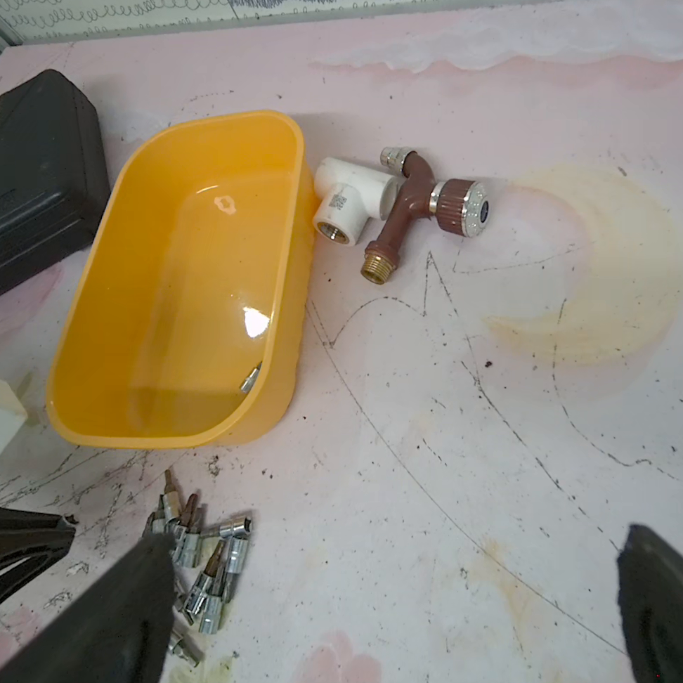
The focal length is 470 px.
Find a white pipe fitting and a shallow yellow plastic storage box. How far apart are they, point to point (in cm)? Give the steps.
White pipe fitting: at (357, 190), depth ≈ 36.4 cm
Shallow yellow plastic storage box: at (193, 287), depth ≈ 40.0 cm
Gap in the image plane ≈ 15.7 cm
Depth gap = 40.0 - 36.4 = 3.6 cm
Total distance = √(gap in the image plane² + depth gap²) = √(15.7² + 3.6²) = 16.1 cm
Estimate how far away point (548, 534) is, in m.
0.27
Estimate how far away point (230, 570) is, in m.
0.29
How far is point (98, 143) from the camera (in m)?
0.49
